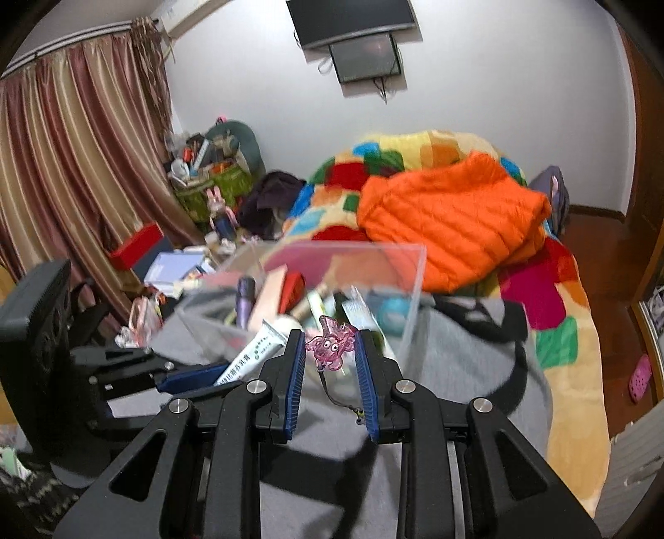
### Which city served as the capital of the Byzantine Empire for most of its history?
Constantinople served as the capital of the Byzantine Empire for most of its history.

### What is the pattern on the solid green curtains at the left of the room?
The curtains are striped, not solid green.

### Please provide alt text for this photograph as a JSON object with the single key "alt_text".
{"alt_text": "A black two-jaw gripper holds a small pink item in front of a plastic container of assorted objects, with a bed and curtains in the background."}

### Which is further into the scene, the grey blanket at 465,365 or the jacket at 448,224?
The jacket.

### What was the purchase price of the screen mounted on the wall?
The price of the screen cannot be determined from the photograph.

